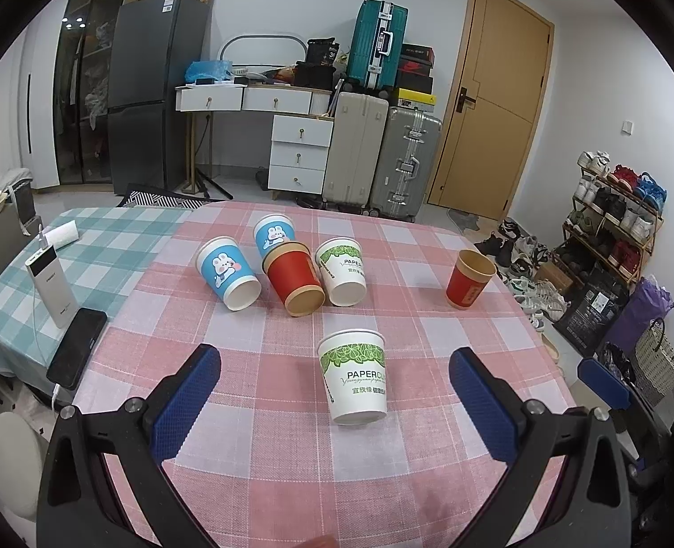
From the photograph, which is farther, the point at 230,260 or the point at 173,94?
the point at 173,94

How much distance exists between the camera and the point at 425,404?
0.931 feet

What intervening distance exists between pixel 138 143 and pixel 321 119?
1.229 meters

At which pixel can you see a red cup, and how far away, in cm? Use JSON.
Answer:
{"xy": [295, 280], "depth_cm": 34.4}

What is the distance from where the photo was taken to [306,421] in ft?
0.818

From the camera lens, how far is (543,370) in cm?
34.1

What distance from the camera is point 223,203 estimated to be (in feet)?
1.978

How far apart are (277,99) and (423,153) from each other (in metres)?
0.933

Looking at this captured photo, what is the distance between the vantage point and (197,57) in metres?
1.289

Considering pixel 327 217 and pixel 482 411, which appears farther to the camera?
pixel 327 217

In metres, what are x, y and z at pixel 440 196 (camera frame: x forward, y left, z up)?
(2.267, -0.927, 0.686)

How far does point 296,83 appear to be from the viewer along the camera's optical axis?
132.9cm

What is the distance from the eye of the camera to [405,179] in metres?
1.605

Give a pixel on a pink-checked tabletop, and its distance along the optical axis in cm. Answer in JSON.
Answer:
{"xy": [261, 438], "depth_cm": 22.4}

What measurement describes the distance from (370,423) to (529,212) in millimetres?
2695

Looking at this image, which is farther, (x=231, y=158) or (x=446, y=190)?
(x=446, y=190)

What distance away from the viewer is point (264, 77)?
134.9 cm

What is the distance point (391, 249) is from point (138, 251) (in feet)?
1.934

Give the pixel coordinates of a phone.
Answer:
[76,342]

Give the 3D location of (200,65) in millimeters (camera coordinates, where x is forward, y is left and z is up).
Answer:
(1243, 894, 1361)
